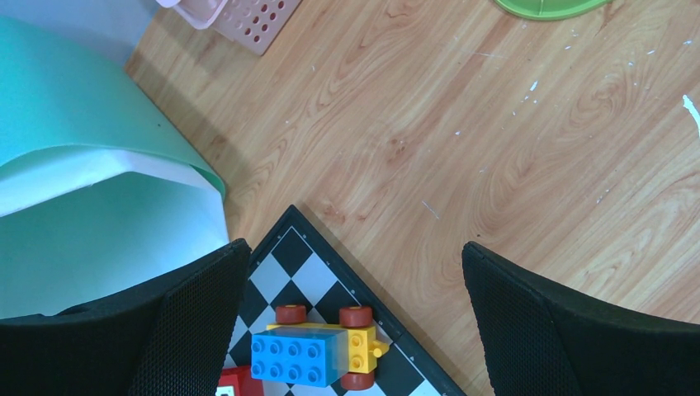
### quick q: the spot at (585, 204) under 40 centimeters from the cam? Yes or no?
Yes.

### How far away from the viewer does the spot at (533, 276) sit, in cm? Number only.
10.3

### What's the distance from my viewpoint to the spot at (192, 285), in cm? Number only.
9.8

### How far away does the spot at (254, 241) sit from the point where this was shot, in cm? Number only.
38.9

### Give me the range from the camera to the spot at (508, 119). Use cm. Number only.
29.6

